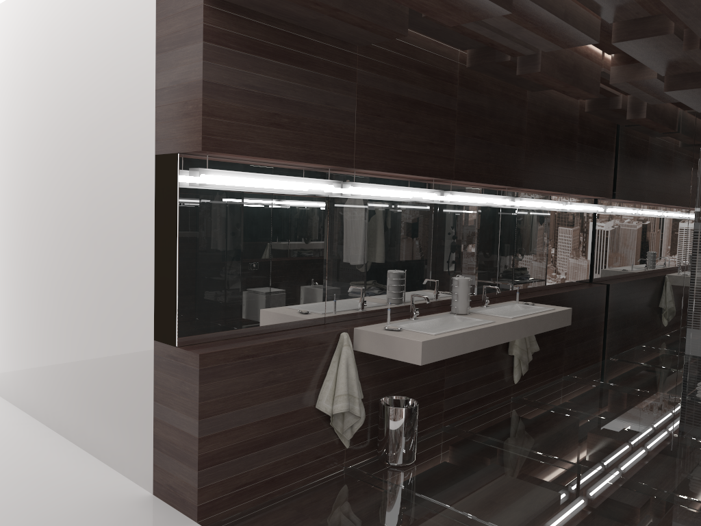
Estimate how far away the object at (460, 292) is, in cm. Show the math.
Edge pixels: (462, 275), (459, 314)
True span ≈ 27.2 cm
Apparent span = √((462 - 459)² + (314 - 275)²) = 39 px
Focal length ≈ 610 px
Depth = focal length · true span / apparent span = 610 · 27.2 / 39 = 425.4 cm
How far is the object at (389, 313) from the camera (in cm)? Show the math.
Edge pixels: (388, 303), (388, 324)
True span ≈ 12.9 cm
Apparent span = 324 - 303 = 21 px
Depth = focal length · true span / apparent span = 610 · 12.9 / 21 = 374.7 cm
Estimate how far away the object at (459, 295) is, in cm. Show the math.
Edge pixels: (461, 275), (459, 314)
True span ≈ 27.0 cm
Apparent span = √((461 - 459)² + (314 - 275)²) = 39 px
Depth = focal length · true span / apparent span = 610 · 27.0 / 39 = 422.3 cm
